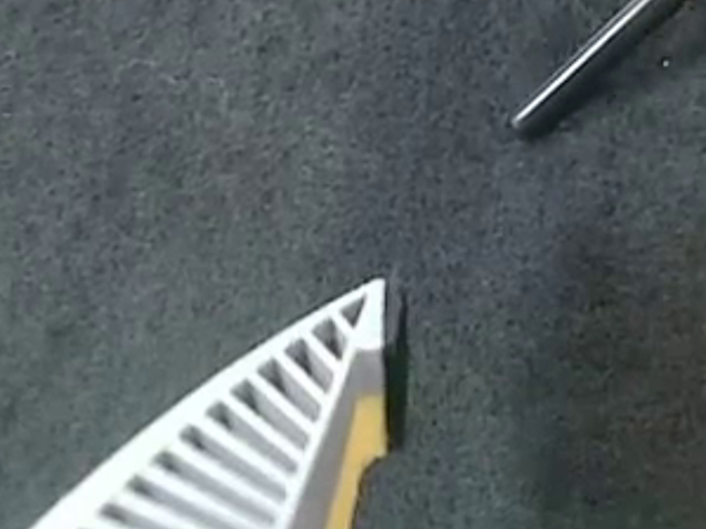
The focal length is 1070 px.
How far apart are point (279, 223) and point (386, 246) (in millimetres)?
17

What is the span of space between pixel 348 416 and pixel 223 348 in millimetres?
55

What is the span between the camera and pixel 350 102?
0.519 ft

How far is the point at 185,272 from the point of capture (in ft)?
0.540

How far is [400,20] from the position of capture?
0.514 feet

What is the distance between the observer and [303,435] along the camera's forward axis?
0.105 meters

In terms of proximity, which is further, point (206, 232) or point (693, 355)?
point (206, 232)

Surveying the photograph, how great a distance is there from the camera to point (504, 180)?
150 mm

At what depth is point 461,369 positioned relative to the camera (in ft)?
0.490

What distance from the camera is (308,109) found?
16.0cm

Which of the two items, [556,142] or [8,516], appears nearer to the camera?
[556,142]

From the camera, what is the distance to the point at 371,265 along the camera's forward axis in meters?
0.155

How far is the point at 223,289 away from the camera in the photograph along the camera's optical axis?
16.2cm

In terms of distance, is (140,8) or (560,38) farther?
(140,8)

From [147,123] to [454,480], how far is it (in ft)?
0.235

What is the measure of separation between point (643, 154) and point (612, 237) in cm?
1.2

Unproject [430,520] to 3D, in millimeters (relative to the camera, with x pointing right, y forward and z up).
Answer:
(11, 149, -34)

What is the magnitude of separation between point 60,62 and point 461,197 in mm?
71

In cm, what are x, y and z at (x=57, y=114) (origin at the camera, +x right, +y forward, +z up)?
(-4.7, 17.5, 2.4)

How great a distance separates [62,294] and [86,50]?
0.039m

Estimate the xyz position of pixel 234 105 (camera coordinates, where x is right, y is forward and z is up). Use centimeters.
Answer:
(-1.8, 16.4, 2.4)
